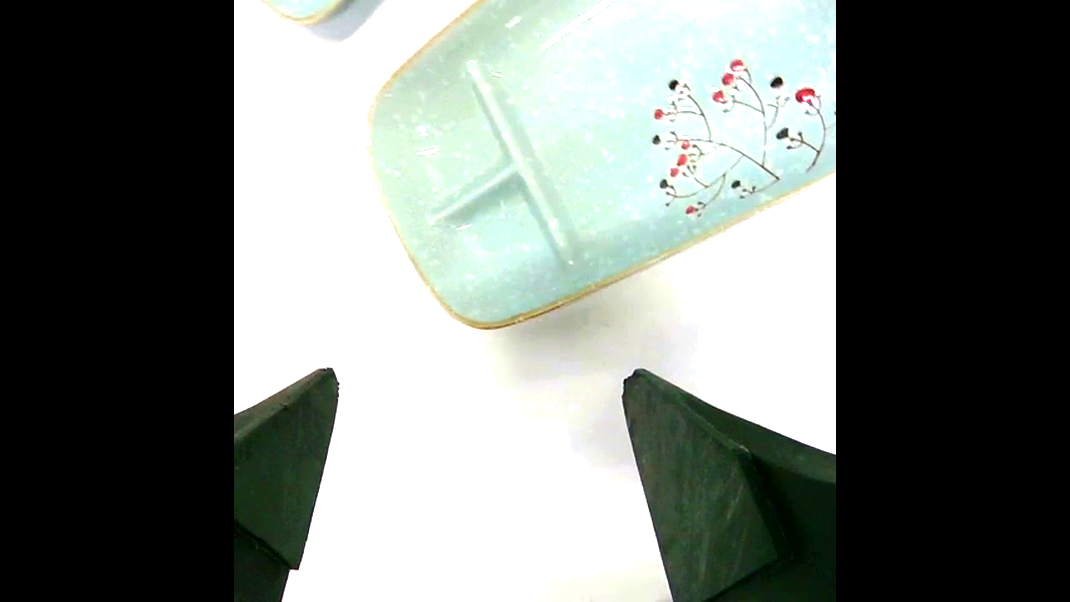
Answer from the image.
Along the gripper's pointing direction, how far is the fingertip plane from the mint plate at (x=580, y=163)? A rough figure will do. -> 0.11 m.
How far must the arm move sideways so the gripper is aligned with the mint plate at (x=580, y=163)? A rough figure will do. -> 0.05 m to the right.
